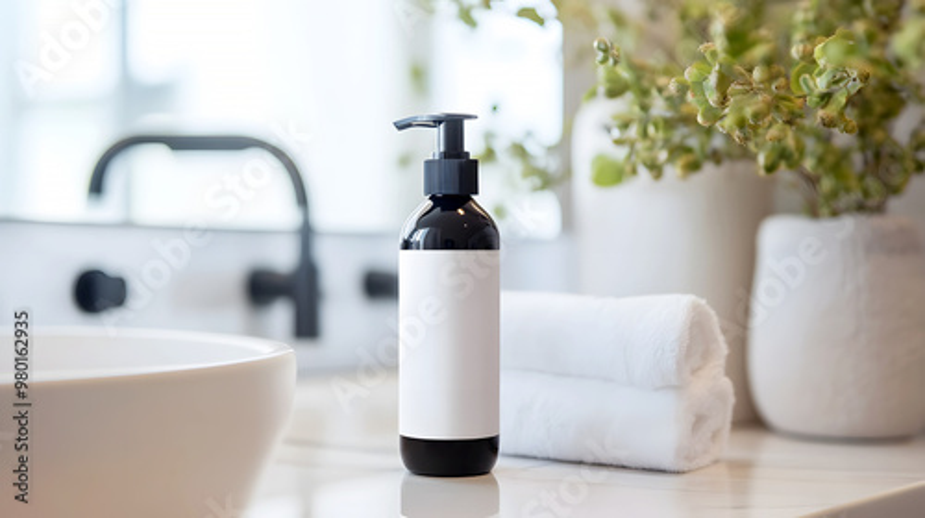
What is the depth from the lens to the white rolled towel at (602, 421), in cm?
72.6
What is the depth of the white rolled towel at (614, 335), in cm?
72.9
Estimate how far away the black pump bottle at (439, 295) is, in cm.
66.9
